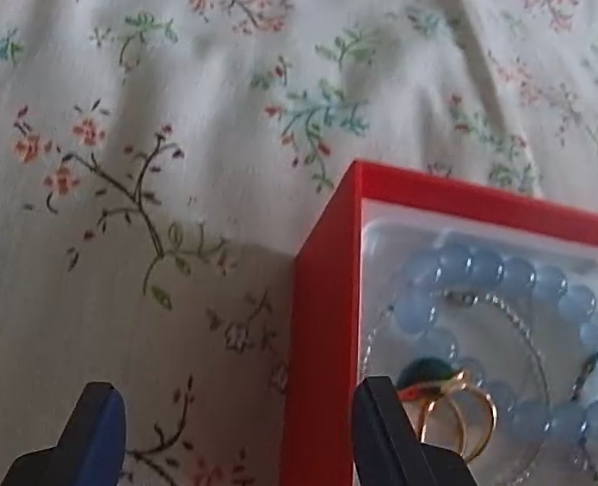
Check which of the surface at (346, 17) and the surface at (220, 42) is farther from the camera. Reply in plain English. Between the surface at (220, 42) and the surface at (346, 17), the one that lies farther from the camera is the surface at (346, 17).
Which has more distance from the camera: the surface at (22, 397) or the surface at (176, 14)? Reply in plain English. Depth comparison of the surface at (176, 14) and the surface at (22, 397): the farther is the surface at (176, 14).
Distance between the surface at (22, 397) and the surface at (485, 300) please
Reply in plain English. The surface at (485, 300) lies at a distance from the surface at (22, 397) of about 130 millimetres.
